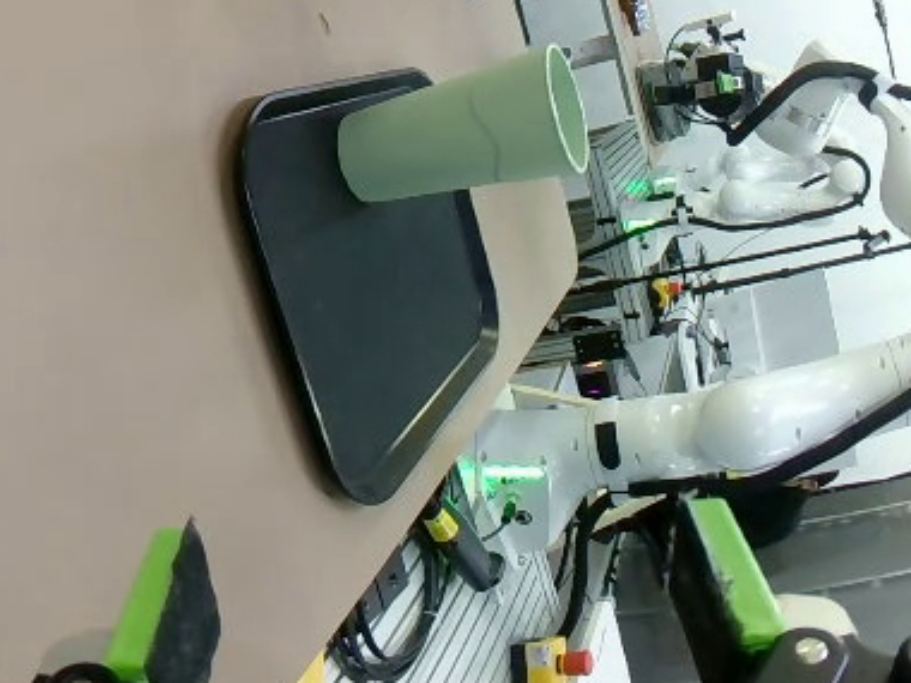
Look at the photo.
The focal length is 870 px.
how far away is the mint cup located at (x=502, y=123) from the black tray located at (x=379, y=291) 0.156m.
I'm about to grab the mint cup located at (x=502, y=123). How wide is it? 0.070m.
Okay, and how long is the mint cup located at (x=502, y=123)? 0.167m.
